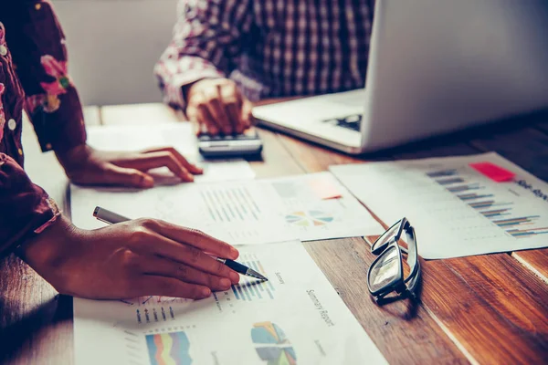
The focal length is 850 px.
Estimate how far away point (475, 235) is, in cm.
73.3
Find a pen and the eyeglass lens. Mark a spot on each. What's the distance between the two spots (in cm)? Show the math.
Pen: at (228, 263), depth ≈ 65.9 cm
Eyeglass lens: at (384, 269), depth ≈ 65.7 cm
Offset across the image ≈ 12.1 cm
Depth offset = 65.9 - 65.7 = 0.2 cm
Total distance = √(offset across the image² + depth offset²) = √(12.1² + 0.2²) = 12.1 cm
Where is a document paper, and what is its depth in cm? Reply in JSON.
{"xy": [237, 208], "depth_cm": 76.4}
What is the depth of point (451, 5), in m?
0.830
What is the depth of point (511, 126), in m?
1.010
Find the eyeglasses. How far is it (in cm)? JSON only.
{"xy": [394, 263], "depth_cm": 65.3}
